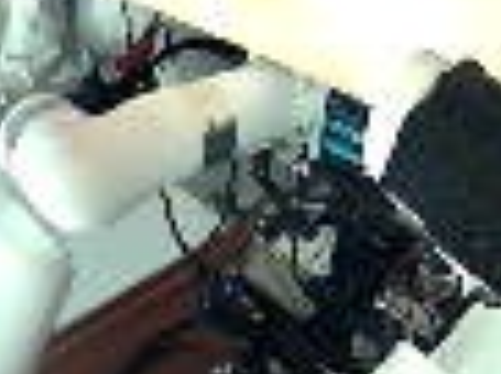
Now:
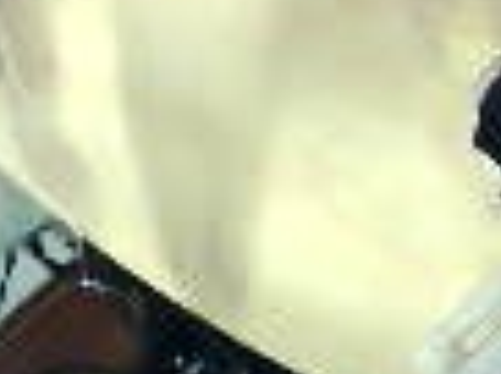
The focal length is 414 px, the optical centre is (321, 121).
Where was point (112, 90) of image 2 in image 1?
out of view
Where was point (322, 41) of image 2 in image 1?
out of view
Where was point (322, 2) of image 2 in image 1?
out of view
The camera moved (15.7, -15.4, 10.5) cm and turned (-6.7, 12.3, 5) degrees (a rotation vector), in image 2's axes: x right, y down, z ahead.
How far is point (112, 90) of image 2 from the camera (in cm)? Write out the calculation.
In image 1: out of view, so can't triangulate
Depth ~ 19.0 cm
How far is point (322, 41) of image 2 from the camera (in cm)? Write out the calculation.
In image 1: out of view, so can't triangulate
Depth ~ 13.1 cm
